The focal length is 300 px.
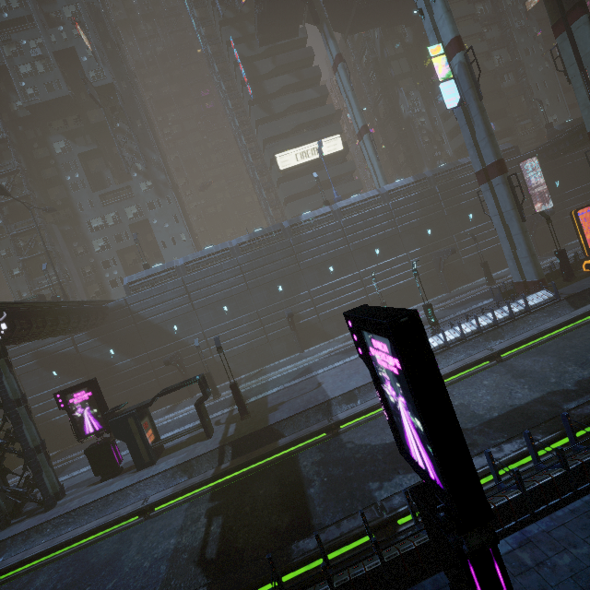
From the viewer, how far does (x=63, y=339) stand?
29.5 m

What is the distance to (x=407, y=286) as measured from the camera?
3338cm

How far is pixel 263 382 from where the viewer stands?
26078mm

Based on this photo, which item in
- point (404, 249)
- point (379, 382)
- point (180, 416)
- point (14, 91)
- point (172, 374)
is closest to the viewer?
point (379, 382)

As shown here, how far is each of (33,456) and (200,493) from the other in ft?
34.2

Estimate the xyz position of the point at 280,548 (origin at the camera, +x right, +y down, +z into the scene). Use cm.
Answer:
(-44, 777, 905)

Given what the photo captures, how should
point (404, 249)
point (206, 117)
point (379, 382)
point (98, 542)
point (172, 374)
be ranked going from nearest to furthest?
point (379, 382) < point (98, 542) < point (172, 374) < point (404, 249) < point (206, 117)

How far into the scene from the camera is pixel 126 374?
29938 mm

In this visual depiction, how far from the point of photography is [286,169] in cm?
4312

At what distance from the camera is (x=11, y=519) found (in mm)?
17234

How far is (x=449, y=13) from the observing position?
67.2ft

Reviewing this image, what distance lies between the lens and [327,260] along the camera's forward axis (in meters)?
32.4

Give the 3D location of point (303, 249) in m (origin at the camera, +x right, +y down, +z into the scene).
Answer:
(0.95, -4.96, 32.06)

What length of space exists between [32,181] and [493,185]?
5491cm

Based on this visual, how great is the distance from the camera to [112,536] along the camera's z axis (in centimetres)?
1408

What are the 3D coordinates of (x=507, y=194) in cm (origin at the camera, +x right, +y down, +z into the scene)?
(1509, -710, 2095)

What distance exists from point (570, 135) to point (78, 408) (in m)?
50.6

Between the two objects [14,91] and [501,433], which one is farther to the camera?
[14,91]

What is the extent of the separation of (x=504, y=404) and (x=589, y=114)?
85.9 ft

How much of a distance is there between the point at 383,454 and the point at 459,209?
31206mm

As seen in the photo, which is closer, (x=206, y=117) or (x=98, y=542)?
(x=98, y=542)

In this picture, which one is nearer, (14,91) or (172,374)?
(172,374)

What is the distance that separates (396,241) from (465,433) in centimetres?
2488
